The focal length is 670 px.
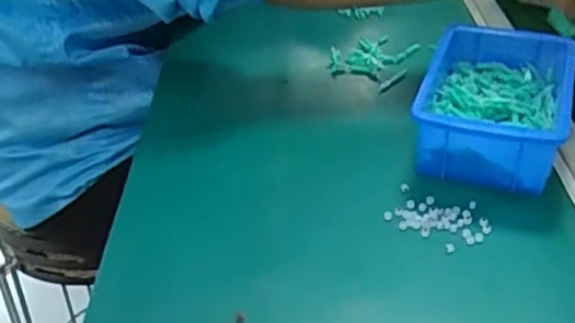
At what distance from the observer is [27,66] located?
61.8 cm

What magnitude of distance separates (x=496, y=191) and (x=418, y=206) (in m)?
0.055

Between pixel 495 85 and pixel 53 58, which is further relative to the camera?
pixel 53 58

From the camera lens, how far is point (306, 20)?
621 millimetres

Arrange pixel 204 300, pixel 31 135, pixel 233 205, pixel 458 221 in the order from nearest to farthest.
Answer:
pixel 204 300 < pixel 458 221 < pixel 233 205 < pixel 31 135

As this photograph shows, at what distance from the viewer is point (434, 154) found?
0.450 meters

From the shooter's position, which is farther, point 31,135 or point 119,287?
point 31,135

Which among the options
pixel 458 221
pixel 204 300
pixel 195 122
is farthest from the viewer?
pixel 195 122

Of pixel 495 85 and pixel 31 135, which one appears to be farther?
pixel 31 135

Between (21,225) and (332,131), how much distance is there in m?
0.432

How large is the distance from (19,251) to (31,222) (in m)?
0.090

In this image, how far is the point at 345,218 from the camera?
0.439m

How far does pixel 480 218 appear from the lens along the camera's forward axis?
16.81 inches

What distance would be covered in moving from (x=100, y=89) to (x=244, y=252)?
31.7 cm

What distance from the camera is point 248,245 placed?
1.386 ft

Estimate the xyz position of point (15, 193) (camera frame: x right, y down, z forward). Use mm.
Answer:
(-304, 36, 744)

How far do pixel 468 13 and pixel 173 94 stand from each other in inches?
11.17

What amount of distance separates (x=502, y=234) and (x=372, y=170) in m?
0.098

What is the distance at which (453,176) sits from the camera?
0.454m

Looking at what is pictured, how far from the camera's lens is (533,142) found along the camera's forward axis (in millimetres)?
417

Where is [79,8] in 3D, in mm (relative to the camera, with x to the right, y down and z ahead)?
(-198, -146, 634)

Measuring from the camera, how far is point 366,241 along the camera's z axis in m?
0.424

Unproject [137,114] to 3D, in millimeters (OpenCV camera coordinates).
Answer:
(-154, -48, 685)
